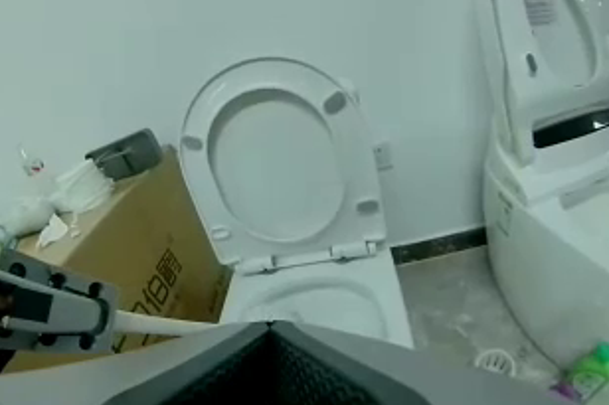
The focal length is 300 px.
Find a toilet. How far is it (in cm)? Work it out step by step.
Pixel: (279, 170)
Endpoints: (206, 229), (379, 194)
Size in the image = √((379 - 206)² + (229 - 194)²) = 177 px
Physical size ≈ 34.7 cm
Depth = focal length · physical size / size in the image = 300 · 34.7 / 177 = 58.8 cm
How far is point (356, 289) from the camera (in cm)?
57.4
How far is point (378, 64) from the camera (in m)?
0.711
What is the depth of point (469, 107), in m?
0.721
